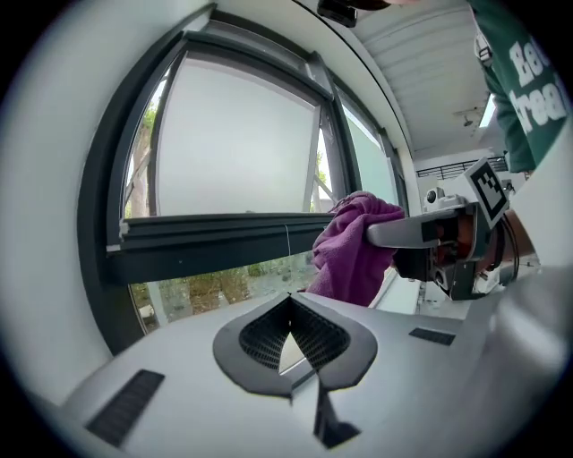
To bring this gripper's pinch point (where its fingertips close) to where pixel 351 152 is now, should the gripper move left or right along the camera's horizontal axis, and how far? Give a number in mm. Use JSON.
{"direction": "right", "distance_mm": 327}

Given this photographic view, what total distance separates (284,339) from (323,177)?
77.1 cm

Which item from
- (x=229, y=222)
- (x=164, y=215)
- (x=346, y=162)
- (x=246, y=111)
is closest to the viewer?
(x=229, y=222)

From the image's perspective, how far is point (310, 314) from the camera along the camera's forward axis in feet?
0.26

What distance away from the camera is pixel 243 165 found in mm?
524

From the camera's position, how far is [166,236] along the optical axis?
211mm

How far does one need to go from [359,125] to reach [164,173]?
1.69 metres

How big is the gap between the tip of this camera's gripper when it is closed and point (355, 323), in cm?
5.9

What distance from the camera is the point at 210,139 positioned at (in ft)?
1.40

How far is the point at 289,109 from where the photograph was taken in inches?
23.51

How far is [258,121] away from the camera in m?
0.52

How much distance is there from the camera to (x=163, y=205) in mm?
376

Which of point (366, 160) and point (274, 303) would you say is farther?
point (366, 160)

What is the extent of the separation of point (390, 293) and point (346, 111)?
1.76 meters

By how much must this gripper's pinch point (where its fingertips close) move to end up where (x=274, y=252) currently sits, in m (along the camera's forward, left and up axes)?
(0.261, 0.042, -0.016)

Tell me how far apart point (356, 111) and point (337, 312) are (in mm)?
1925

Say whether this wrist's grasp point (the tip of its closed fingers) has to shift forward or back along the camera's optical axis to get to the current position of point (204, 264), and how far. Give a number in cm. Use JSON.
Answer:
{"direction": "forward", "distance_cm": 15.5}

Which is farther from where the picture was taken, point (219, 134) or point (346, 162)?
point (346, 162)

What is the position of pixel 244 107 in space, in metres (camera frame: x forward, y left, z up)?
(0.468, 0.184, 0.531)

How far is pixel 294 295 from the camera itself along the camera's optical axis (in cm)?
9.7

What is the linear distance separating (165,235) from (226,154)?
40.7 centimetres

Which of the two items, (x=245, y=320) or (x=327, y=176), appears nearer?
(x=245, y=320)

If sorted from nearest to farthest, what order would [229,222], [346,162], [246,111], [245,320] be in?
[245,320] → [229,222] → [246,111] → [346,162]

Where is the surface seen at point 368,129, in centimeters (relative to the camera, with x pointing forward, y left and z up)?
(135.1, -104.6, 126.3)

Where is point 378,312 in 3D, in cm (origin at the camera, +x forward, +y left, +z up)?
(6.5, -5.5, -5.1)

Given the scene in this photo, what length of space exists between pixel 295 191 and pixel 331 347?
69.1 cm

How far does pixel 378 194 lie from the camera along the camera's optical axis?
1.19 metres
